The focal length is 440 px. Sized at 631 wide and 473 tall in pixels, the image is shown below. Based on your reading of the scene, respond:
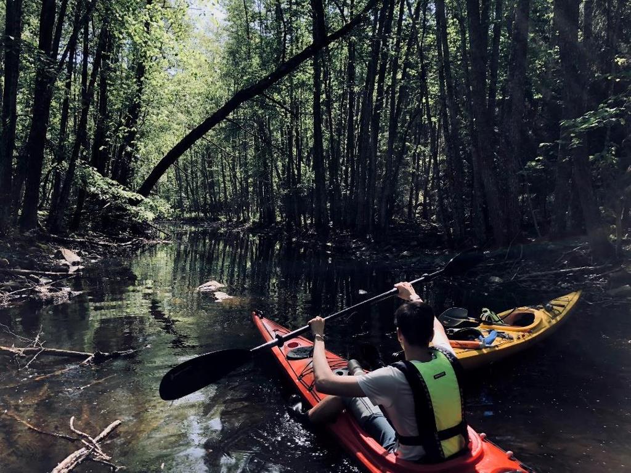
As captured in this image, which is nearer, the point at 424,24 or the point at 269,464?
the point at 269,464

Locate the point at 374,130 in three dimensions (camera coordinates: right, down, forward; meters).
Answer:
(2.65, -4.78, 19.78)

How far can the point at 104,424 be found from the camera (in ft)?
15.2

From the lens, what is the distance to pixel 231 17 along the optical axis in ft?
86.5

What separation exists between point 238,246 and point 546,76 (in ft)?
54.7

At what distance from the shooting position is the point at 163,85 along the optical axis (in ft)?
56.4

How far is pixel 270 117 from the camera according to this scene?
2525 cm

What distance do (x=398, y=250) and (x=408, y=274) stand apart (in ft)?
12.9

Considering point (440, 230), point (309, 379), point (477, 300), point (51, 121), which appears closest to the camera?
point (309, 379)

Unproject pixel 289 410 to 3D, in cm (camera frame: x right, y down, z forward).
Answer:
(-29, 200, 506)

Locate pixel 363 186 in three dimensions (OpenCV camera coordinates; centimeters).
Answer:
(226, -235, 2081)

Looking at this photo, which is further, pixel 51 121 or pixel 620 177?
pixel 51 121

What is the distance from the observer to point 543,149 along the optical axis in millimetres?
14359

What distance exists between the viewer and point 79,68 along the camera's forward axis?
1603cm

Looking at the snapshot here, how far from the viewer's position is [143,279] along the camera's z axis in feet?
42.6

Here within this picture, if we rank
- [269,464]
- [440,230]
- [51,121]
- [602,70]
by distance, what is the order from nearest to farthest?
1. [269,464]
2. [602,70]
3. [51,121]
4. [440,230]

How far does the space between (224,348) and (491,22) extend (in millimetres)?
13784

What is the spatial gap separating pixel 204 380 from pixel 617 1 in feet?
50.6

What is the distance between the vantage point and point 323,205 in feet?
73.9

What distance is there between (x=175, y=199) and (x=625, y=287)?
56.5 metres

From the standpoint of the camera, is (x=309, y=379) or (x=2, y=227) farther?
(x=2, y=227)

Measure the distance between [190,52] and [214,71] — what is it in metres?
19.8

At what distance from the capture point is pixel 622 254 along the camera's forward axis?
1116cm
